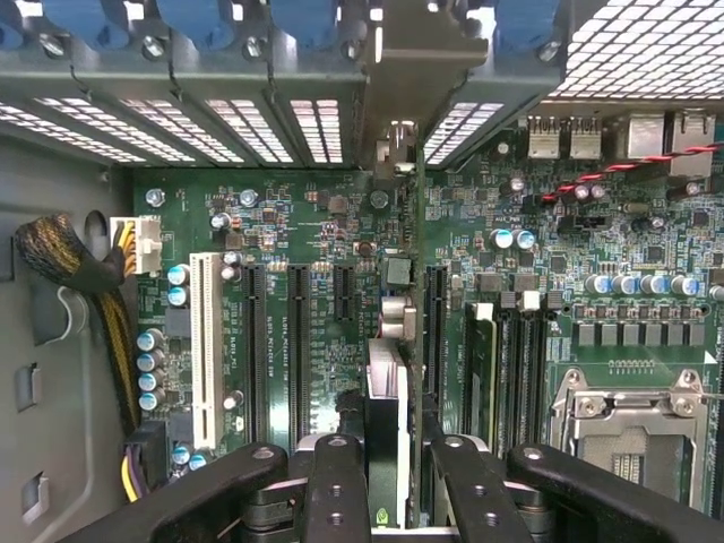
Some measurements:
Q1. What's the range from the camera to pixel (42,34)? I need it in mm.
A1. Around 88 mm

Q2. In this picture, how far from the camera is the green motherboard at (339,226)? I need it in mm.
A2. Around 201 mm

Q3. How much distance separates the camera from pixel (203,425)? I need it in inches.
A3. Around 7.7 in

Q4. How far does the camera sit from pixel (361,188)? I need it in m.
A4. Around 0.201 m

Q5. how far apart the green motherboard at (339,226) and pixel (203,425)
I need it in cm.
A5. Around 10.7 cm

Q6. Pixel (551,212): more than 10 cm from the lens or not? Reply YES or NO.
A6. YES

